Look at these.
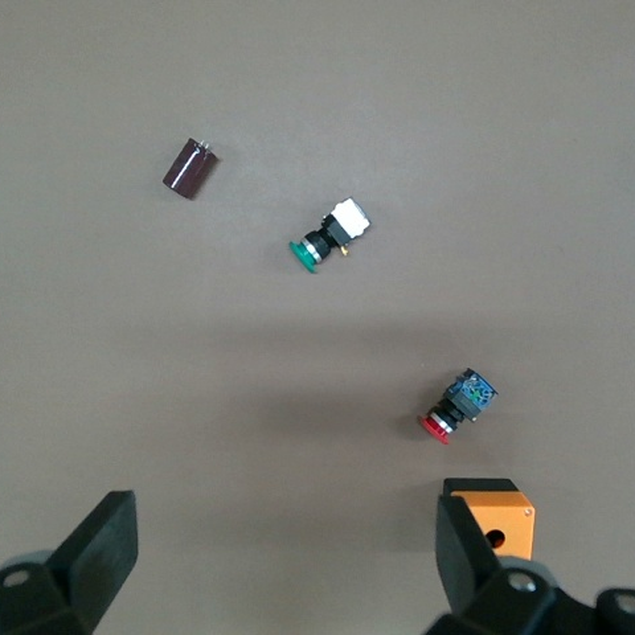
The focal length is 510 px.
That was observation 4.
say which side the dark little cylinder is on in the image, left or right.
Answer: left
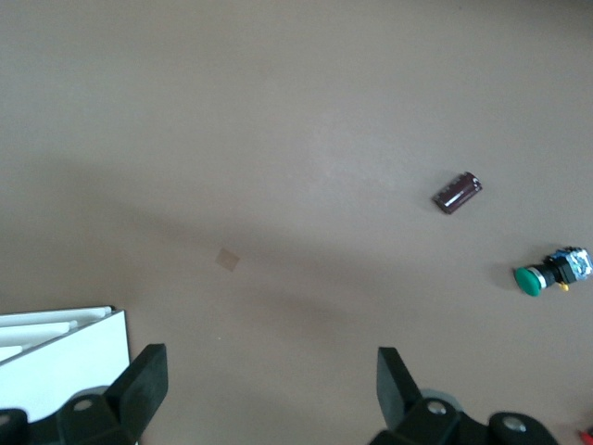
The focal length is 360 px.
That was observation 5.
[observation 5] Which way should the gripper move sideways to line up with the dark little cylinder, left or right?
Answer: right
